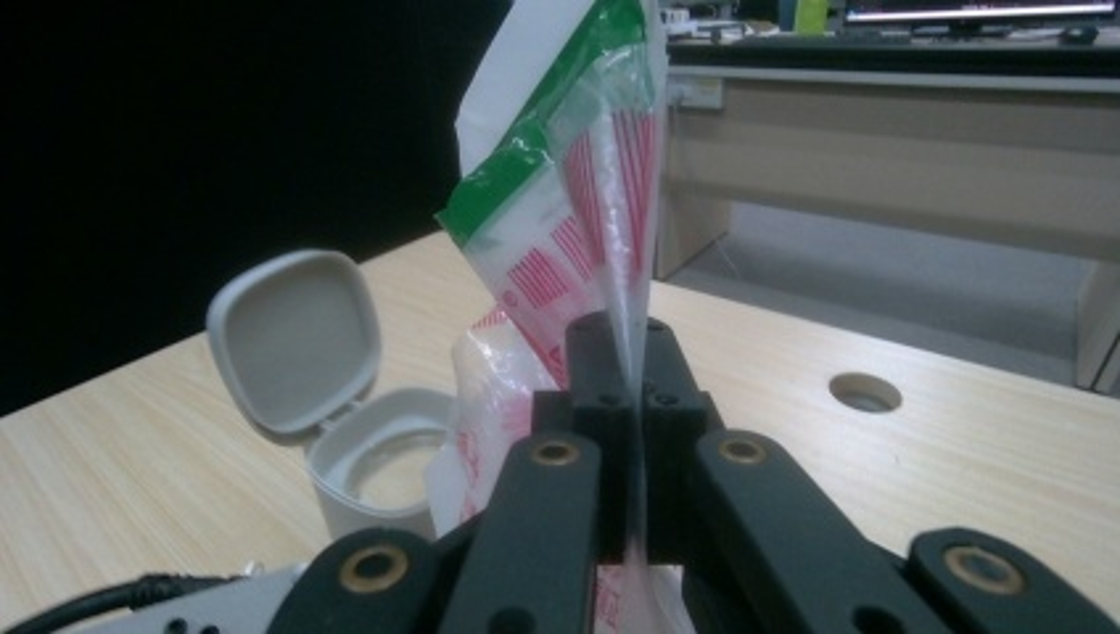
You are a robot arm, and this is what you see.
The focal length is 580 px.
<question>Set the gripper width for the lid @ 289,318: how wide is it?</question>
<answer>around 76 mm</answer>
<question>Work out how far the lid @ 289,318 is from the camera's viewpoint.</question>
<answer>around 250 mm</answer>
